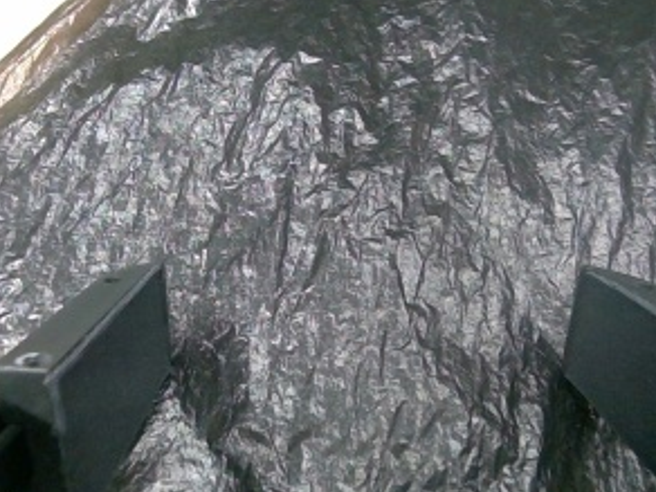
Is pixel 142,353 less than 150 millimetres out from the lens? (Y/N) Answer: Y
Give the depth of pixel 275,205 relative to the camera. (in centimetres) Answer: Somewhere near 12.1 centimetres.
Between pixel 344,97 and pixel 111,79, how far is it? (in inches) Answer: 2.7 inches
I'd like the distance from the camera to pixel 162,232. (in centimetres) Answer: 11.7 centimetres from the camera.
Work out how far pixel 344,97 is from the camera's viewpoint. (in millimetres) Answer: Looks like 139 millimetres.
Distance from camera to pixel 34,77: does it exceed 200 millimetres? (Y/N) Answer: N
